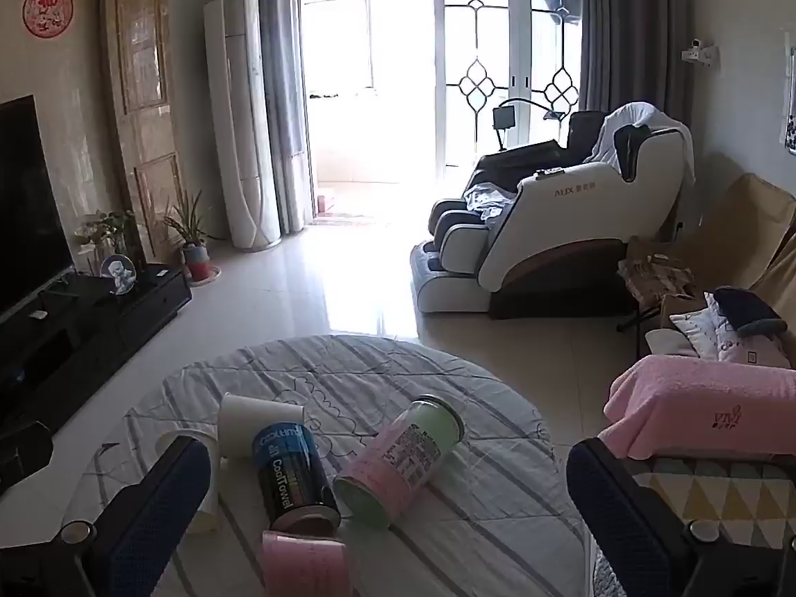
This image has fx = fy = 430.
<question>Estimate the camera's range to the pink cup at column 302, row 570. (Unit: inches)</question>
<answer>~11.1 inches</answer>
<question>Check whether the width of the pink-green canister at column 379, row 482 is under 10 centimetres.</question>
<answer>yes</answer>
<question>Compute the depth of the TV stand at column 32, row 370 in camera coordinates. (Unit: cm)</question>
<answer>~131.2 centimetres</answer>
